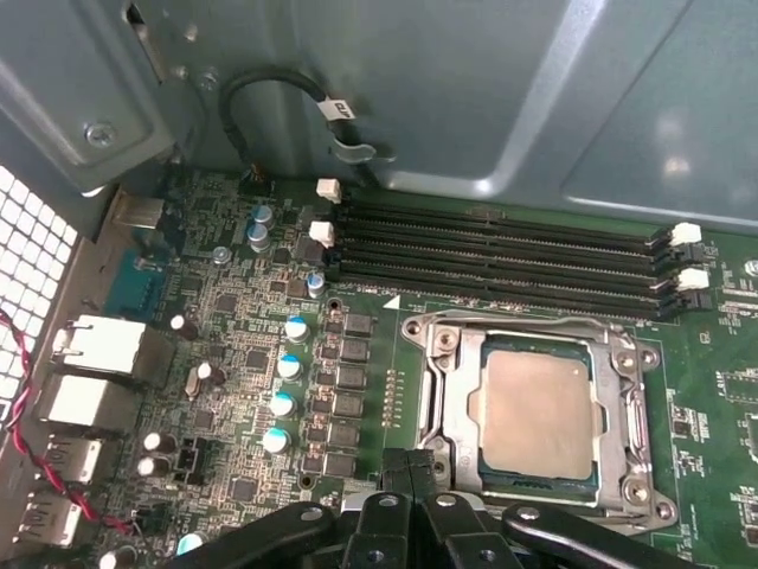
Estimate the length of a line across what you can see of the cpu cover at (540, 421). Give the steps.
Real size ≈ 8.3 cm
Opposite edges: (419, 414), (647, 428)
Size in pixels = √((647 − 419)² + (428 − 414)²) = 228 px
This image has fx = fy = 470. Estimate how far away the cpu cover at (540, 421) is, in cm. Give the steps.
Depth = focal length × real size ÷ size in pixels = 470 × 8.3 ÷ 228 = 17.1 cm
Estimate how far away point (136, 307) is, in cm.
17.7
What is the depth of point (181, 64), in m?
0.151
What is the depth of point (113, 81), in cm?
12.7
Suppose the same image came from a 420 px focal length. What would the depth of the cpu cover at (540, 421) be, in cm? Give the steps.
Depth = focal length × real size ÷ size in pixels = 420 × 8.3 ÷ 228 = 15.3 cm
